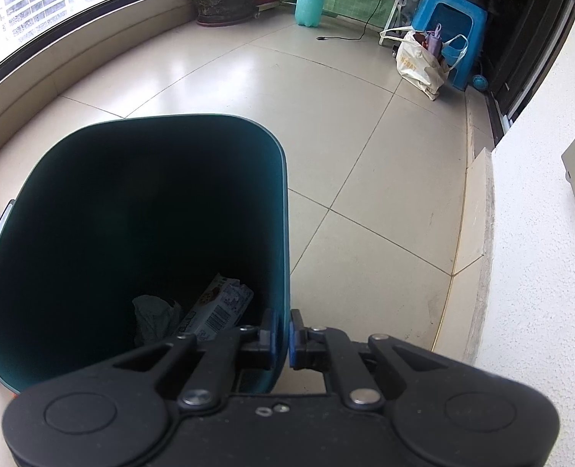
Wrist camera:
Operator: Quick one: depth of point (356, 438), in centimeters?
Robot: I'd say 4.2 cm.
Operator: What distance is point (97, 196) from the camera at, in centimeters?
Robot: It's 23.1 cm away.
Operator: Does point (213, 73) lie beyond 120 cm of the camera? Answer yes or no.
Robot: No.
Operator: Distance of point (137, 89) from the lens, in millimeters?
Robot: 710 mm or so.
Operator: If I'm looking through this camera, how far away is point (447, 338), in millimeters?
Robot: 383 mm from the camera.
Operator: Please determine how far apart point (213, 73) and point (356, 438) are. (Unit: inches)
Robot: Roughly 37.0 in in a straight line.
